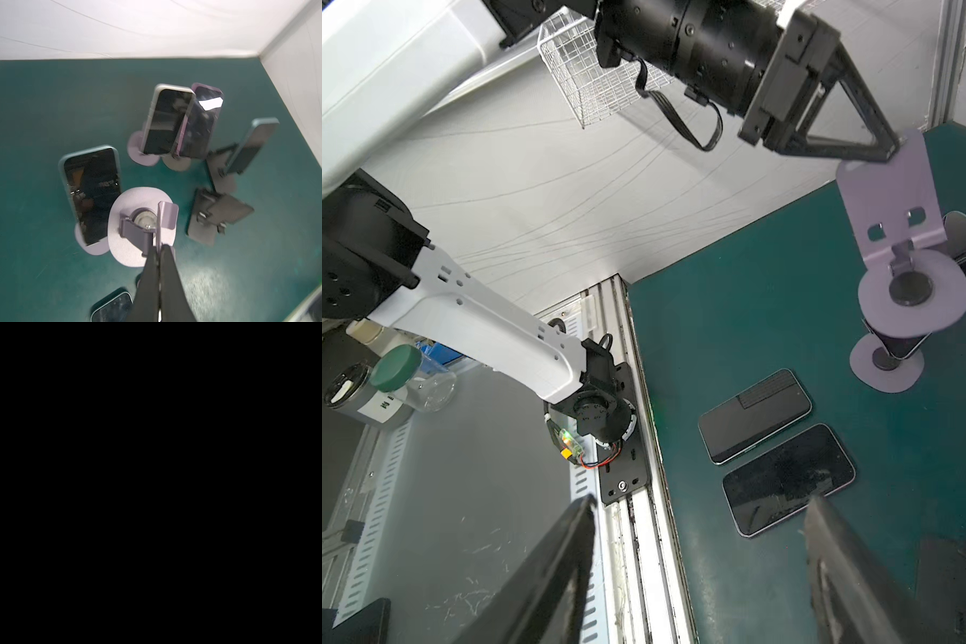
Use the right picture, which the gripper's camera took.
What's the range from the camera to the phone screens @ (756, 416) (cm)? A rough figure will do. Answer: ~49 cm
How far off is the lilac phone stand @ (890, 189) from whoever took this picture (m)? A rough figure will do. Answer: ~0.26 m
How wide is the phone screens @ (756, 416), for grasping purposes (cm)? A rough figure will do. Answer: ~7 cm
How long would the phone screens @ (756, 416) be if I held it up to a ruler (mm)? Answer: ~149 mm
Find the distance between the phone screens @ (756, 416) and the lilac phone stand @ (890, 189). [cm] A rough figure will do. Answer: ~31 cm
